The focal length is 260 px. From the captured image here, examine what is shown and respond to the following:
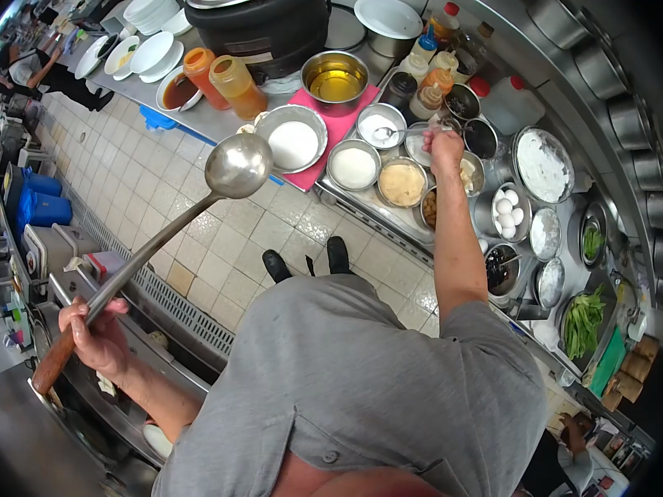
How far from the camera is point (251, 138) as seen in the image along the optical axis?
0.391 m

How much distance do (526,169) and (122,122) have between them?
10.205 feet

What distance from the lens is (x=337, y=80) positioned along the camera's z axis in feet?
1.845

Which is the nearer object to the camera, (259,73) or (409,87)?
(409,87)

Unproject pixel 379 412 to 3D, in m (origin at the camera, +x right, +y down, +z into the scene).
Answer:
(0.041, 0.133, 0.173)

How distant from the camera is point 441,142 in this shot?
455 millimetres

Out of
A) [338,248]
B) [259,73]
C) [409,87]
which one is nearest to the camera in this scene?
[409,87]

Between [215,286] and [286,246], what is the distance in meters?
0.598

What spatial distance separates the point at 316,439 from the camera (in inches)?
6.37

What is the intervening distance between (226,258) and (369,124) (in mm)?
1344

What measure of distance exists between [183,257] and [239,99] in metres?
1.491

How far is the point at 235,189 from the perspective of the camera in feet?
1.285

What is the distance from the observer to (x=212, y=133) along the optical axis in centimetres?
65.5

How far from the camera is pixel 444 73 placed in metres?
0.434

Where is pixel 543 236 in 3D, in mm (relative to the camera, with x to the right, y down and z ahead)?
(720, -37, 642)

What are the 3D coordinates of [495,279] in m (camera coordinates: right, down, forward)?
(0.505, 0.094, 0.661)

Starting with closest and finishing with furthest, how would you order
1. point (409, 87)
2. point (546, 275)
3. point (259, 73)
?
point (409, 87), point (259, 73), point (546, 275)

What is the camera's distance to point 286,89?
604 mm

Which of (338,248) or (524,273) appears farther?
(338,248)

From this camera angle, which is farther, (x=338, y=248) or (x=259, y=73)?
(x=338, y=248)

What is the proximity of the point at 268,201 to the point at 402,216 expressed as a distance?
1091 mm

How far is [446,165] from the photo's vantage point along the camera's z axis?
0.447 m

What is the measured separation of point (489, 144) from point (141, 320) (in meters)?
2.414
